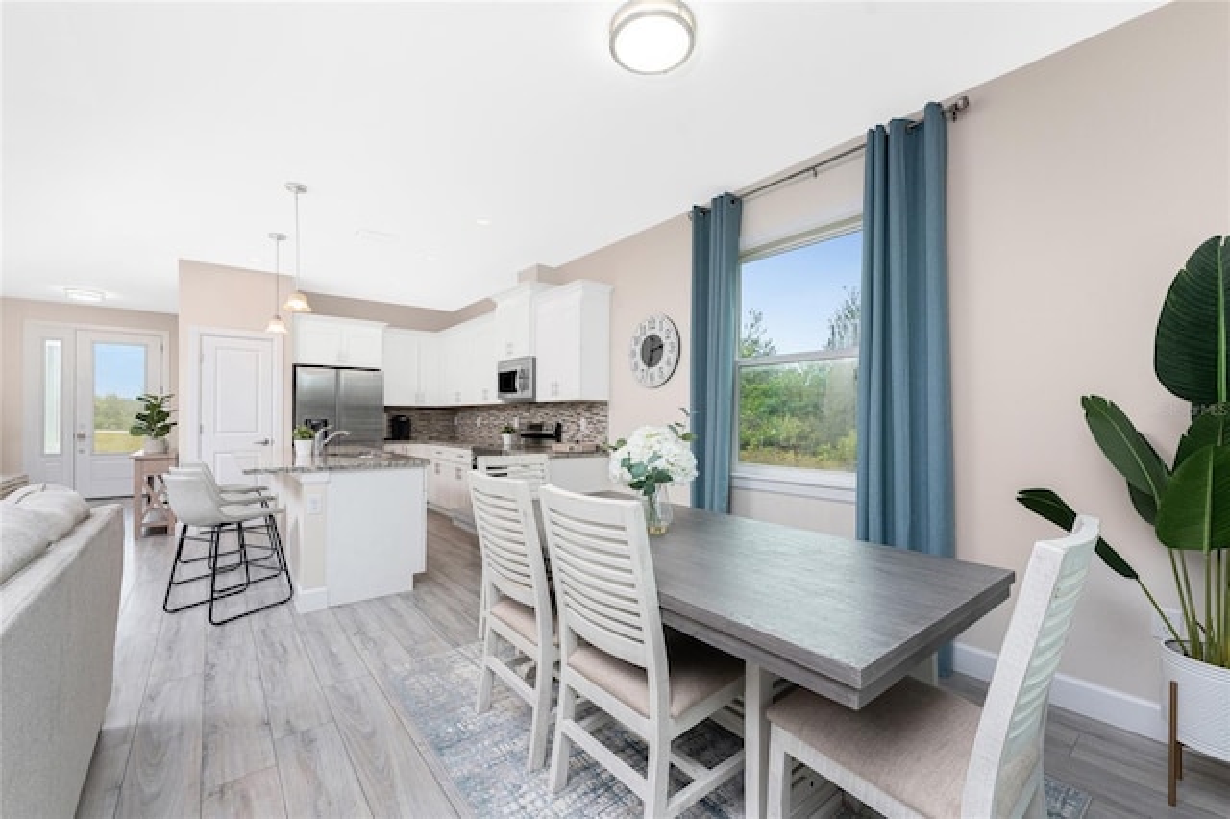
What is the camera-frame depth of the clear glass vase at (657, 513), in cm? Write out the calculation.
Opposite edges: (655, 484), (662, 535)
Actual span parallel to the image plane ~ 20.2 cm
Span in the image = sqrt((662 - 655)**2 + (535 - 484)**2) = 51 px
Focal length ~ 510 px
Distance = focal length * actual span / span in the image = 510 * 20.2 / 51 = 202.0 cm
